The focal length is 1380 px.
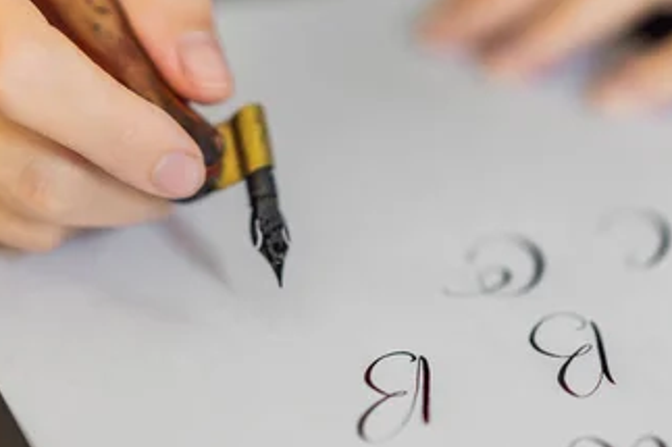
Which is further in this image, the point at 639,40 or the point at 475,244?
the point at 639,40

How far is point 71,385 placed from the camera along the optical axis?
0.36m

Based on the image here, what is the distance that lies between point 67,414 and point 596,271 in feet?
0.50

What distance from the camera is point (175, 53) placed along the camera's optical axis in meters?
0.39

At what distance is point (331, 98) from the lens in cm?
50

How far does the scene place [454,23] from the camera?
1.79 feet

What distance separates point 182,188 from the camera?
1.19ft

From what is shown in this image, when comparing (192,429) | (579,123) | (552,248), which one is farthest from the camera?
(579,123)

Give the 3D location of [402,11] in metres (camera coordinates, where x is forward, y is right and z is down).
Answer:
(0.57, 0.03, -0.09)

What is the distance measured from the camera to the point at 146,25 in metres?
0.39

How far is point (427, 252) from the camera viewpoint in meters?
0.41

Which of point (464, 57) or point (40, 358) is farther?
point (464, 57)

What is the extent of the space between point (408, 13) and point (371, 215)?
17 cm

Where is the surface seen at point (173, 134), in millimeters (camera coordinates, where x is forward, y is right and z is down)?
(358, -42, -23)

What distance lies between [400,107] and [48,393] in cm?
19

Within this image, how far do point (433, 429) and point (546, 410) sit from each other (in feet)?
0.09

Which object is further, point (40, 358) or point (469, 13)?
point (469, 13)

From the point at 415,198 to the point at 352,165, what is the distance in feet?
0.10

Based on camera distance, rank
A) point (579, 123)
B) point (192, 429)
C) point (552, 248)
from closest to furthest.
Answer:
point (192, 429) < point (552, 248) < point (579, 123)

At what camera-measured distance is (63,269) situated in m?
0.41

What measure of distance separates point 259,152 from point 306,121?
12 cm

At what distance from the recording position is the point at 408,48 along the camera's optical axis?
21.3 inches

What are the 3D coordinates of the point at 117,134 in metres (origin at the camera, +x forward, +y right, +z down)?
(0.36, -0.06, -0.02)
